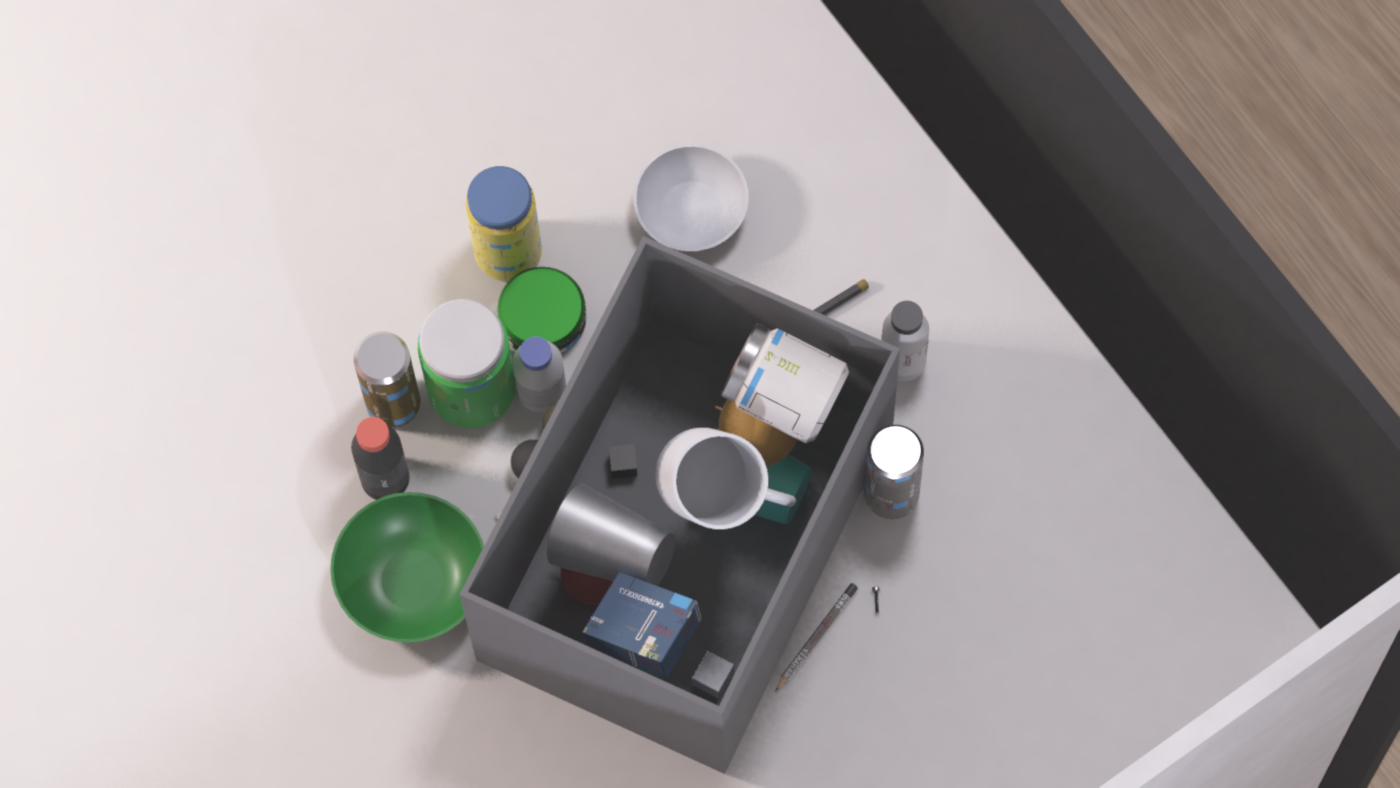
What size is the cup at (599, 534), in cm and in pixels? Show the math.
Real size: about 11.3 cm
Opposite edges: (554, 519), (671, 558)
Apparent size = sqrt((671 - 554)^2 + (558 - 519)^2) = 123 px
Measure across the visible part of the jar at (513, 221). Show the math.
Real size: about 6.4 cm
Opposite edges: (470, 229), (537, 217)
Apparent size = sqrt((537 - 470)^2 + (229 - 217)^2) = 68 px
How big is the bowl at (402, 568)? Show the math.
Real size: about 14.2 cm
Opposite edges: (384, 638), (423, 493)
Apparent size = sqrt((423 - 384)^2 + (638 - 493)^2) = 150 px
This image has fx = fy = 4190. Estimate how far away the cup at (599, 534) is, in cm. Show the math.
Depth = focal length * real size / apparent size = 4190 * 11.3 / 123 = 384.9 cm
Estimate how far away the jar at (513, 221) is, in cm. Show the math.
Depth = focal length * real size / apparent size = 4190 * 6.4 / 68 = 394.4 cm
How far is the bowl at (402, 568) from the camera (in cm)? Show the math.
Depth = focal length * real size / apparent size = 4190 * 14.2 / 150 = 396.7 cm
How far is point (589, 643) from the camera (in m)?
3.824
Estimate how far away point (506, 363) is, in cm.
393.7
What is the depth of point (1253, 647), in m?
3.949
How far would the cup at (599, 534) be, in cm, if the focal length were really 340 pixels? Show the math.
Depth = focal length * real size / apparent size = 340 * 11.3 / 123 = 31.2 cm
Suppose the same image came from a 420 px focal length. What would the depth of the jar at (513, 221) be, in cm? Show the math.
Depth = focal length * real size / apparent size = 420 * 6.4 / 68 = 39.5 cm
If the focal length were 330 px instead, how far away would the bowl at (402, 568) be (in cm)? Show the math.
Depth = focal length * real size / apparent size = 330 * 14.2 / 150 = 31.2 cm
